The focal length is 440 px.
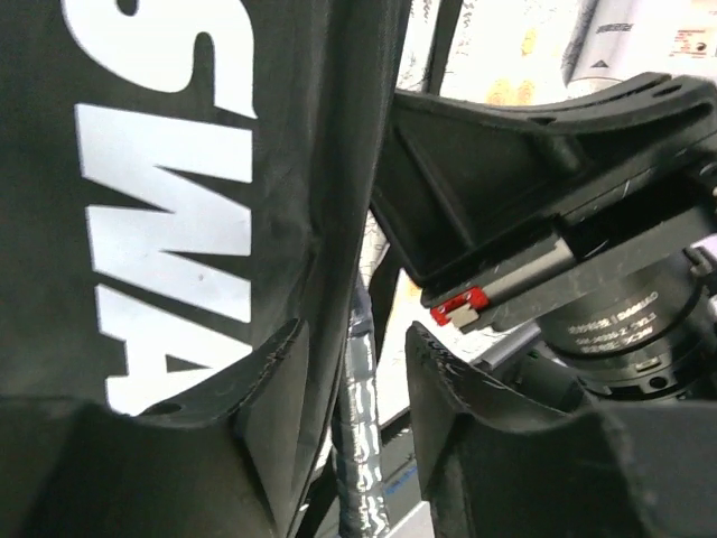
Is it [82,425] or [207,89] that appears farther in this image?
[207,89]

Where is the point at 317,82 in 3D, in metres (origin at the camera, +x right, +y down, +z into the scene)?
(-0.016, -0.072, 0.164)

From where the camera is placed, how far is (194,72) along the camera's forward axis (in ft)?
0.491

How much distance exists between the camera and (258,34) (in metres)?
0.154

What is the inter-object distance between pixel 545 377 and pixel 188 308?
42.7 cm

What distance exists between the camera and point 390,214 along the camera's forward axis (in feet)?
0.520

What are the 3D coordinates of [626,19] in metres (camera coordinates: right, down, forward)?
(0.209, -0.198, 0.338)

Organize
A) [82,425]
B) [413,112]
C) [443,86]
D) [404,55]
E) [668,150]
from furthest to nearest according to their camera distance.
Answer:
[443,86] > [404,55] > [413,112] > [668,150] > [82,425]

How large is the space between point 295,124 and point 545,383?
42.8 cm

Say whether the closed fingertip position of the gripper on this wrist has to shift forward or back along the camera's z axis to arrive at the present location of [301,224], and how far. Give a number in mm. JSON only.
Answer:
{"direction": "forward", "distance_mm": 39}

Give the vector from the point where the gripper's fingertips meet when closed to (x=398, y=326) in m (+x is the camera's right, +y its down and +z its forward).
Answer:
(0.030, 0.020, 0.171)

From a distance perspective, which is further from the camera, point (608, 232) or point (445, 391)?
point (608, 232)

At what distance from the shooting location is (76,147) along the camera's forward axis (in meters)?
0.134

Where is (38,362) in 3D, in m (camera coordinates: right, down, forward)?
(-0.111, 0.031, 0.150)

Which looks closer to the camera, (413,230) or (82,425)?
(82,425)

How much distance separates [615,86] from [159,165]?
0.162 metres

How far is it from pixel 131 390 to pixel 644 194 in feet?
0.649

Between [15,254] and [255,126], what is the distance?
0.296 feet

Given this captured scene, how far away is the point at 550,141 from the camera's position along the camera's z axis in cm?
13.1

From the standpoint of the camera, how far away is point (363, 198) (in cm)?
15.9

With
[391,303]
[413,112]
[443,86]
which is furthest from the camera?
[391,303]

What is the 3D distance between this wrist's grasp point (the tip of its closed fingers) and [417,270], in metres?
0.030

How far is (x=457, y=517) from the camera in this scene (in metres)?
0.070

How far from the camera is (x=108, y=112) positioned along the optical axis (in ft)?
0.447

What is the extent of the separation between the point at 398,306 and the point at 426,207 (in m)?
0.162

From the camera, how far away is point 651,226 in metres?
0.120

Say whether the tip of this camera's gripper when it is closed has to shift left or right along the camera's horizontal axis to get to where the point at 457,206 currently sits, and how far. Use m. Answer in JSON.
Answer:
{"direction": "right", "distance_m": 0.035}
